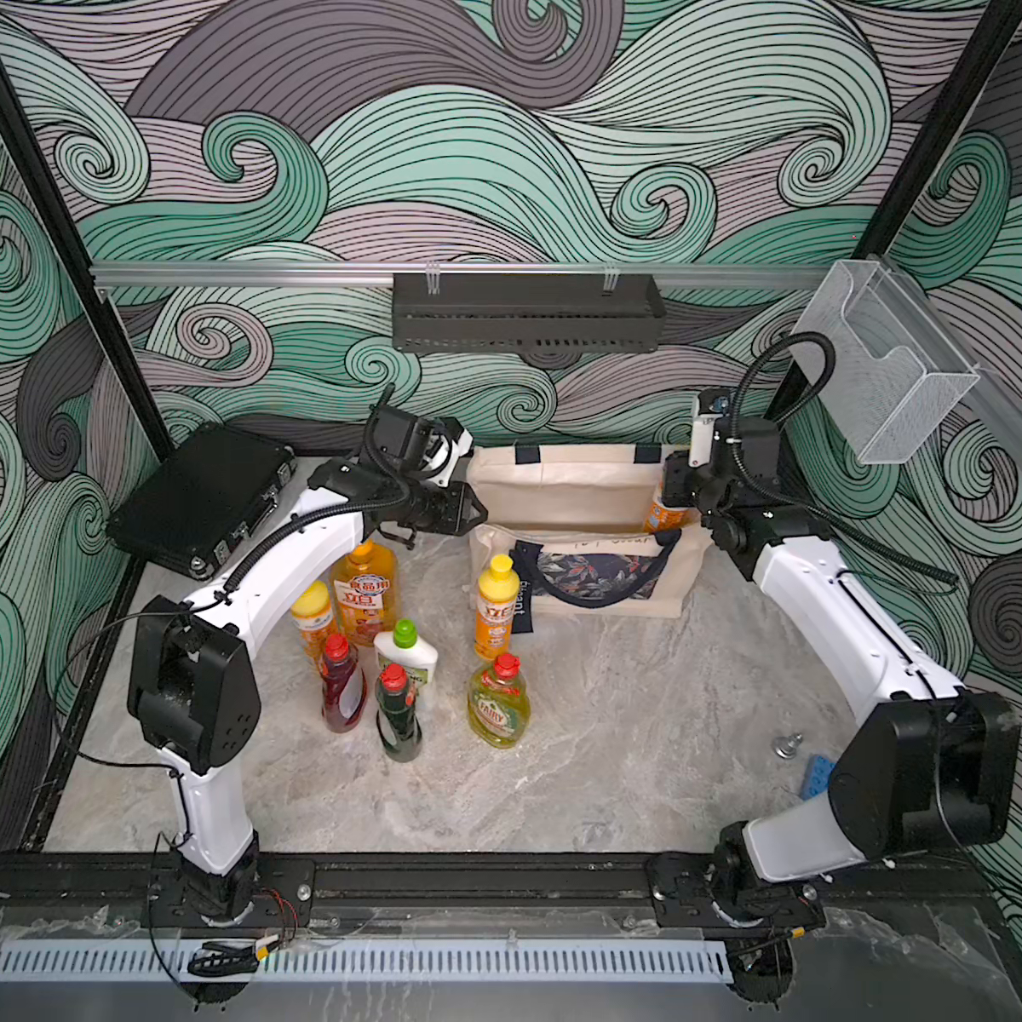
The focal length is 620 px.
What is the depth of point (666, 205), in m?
0.907
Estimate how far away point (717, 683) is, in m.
0.927
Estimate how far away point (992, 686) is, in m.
0.756
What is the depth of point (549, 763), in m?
0.854
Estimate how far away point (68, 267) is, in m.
0.942
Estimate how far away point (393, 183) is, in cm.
89.1
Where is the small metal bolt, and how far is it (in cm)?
(785, 747), 84.8 cm
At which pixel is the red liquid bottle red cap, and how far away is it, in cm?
(345, 689), 79.3 cm
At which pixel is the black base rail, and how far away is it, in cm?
(295, 893), 74.6 cm
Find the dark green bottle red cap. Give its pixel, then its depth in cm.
(401, 734), 77.5 cm
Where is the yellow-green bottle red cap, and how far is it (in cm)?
(501, 707), 78.9 cm
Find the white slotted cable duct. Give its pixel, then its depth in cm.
(180, 961), 70.8 cm
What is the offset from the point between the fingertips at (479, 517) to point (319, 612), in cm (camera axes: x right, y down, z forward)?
-21.0, 12.2, -5.2
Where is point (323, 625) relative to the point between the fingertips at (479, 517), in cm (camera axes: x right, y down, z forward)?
-21.0, 14.3, -2.6
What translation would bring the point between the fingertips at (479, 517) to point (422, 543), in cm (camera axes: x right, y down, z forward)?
-8.3, 5.2, 25.6
